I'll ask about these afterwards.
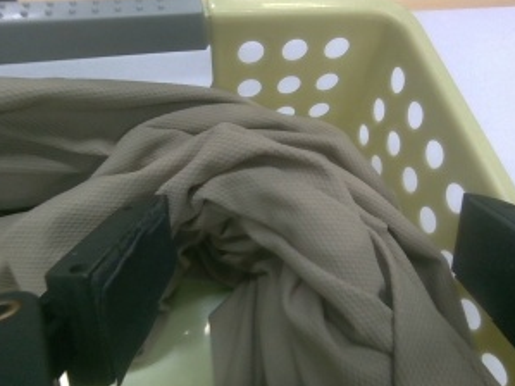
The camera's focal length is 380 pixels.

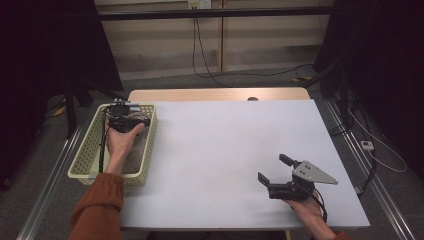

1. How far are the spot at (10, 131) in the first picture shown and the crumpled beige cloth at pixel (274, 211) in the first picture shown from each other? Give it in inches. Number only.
2.8
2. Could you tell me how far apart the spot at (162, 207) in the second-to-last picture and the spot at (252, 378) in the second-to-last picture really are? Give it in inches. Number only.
3.1
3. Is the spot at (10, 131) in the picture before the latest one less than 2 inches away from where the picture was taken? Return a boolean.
False
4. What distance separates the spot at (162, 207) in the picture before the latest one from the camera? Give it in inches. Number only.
3.3
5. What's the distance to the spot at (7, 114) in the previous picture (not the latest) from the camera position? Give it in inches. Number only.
3.6
